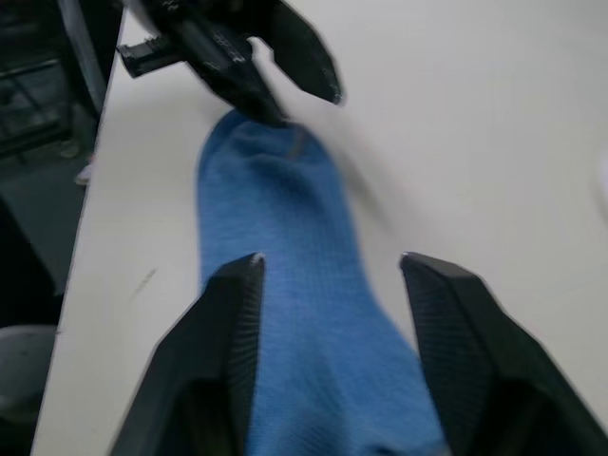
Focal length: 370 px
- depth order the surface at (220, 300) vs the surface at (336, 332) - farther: The surface at (336, 332).
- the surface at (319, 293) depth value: 162 mm.
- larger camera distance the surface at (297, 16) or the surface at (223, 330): The surface at (297, 16).
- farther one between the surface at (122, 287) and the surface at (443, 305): The surface at (122, 287).
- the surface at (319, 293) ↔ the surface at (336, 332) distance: 20 mm.
